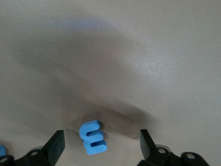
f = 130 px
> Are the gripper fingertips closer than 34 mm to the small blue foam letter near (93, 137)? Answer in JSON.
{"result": true}
